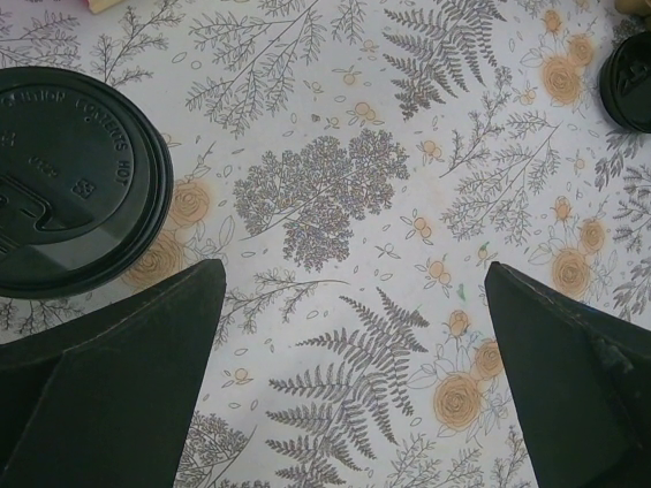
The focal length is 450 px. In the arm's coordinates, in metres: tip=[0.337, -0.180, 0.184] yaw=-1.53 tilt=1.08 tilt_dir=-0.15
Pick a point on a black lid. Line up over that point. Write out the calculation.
Black lid: pixel (85, 162)
Where the gripper would land: (276, 284)
Offset right in the image ≈ -0.092 m
Offset up in the image ≈ 0.041 m
Image right, in the arm's axes = (cos(yaw), sin(yaw)) = (cos(-1.53), sin(-1.53)) = (0.041, -0.999)
Image up, in the arm's axes = (-sin(yaw), cos(yaw)) = (0.999, 0.041)
Move = offset right × image right + offset up × image up = -0.092 × (0.041, -0.999) + 0.041 × (0.999, 0.041) = (0.037, 0.094) m
Goal = tip + move = (0.337, -0.180) + (0.037, 0.094) = (0.374, -0.086) m
Length of the move = √(0.037² + 0.094²) = 0.101 m
Already lined up (within 0.02 m)? 0.101 ≥ 0.02, so no
